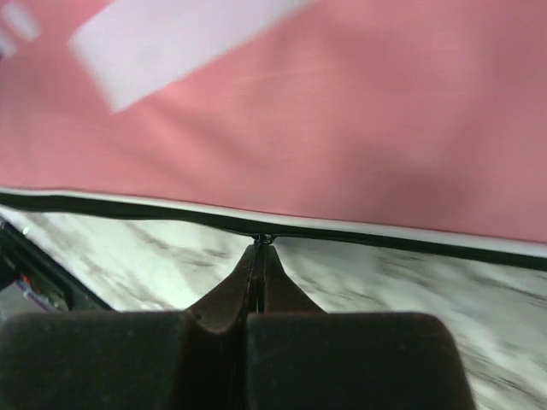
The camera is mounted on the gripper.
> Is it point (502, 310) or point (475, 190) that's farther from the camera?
Point (502, 310)
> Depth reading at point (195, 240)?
Approx. 191 mm
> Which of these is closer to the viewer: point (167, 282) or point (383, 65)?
Point (383, 65)
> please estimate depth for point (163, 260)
Approx. 224 mm
